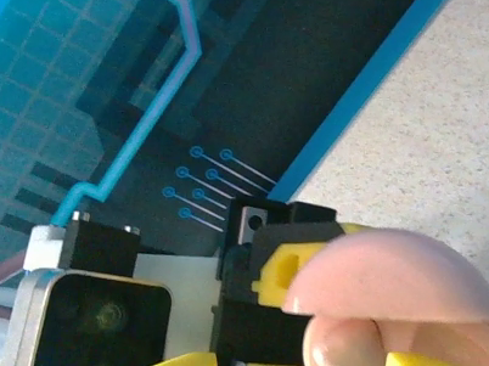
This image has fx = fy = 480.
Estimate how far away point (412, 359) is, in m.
0.084
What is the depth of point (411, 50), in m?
0.626
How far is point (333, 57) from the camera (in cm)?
68.4
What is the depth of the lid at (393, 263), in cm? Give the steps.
True size ~ 1.8 cm
Endpoints: (391, 319), (395, 229)
Size in the image = sqrt((395 - 391)**2 + (319 - 229)**2) = 90 px
Distance = focal length * true size / size in the image = 480 * 1.8 / 90 = 9.6 cm
